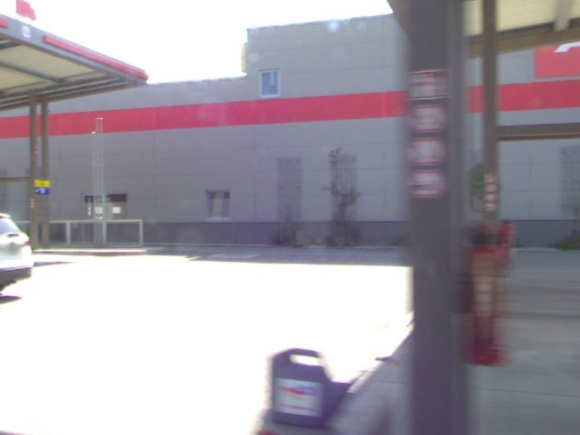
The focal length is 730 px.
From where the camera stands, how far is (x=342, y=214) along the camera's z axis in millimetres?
30250

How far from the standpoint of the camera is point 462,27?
8.59ft

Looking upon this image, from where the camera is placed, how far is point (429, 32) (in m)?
2.65

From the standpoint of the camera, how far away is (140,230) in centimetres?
3305

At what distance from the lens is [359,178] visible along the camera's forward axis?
3007 centimetres

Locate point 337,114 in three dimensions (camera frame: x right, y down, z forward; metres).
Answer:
(1.97, -4.15, 30.35)

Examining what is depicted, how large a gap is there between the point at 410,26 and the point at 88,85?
25033mm

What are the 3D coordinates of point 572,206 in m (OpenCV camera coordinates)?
(10.62, -0.41, 27.71)

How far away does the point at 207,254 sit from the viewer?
25.7m

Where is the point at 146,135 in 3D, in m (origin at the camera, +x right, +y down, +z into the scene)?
(-6.60, -3.63, 32.98)

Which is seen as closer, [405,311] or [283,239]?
[405,311]

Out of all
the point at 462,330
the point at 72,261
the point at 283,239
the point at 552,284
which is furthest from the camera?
the point at 283,239

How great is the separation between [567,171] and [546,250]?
3.08 m

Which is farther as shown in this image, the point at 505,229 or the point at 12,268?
the point at 12,268

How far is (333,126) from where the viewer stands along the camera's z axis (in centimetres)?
3041

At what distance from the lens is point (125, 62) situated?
1001 inches

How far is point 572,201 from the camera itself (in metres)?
27.7

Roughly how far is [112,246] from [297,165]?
8427mm

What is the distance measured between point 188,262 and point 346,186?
1024 centimetres

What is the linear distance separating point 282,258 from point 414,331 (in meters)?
14.7

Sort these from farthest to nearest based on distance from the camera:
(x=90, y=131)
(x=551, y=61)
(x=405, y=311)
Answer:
(x=90, y=131) → (x=551, y=61) → (x=405, y=311)

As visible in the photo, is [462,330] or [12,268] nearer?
[462,330]

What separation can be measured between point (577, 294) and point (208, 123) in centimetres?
2051
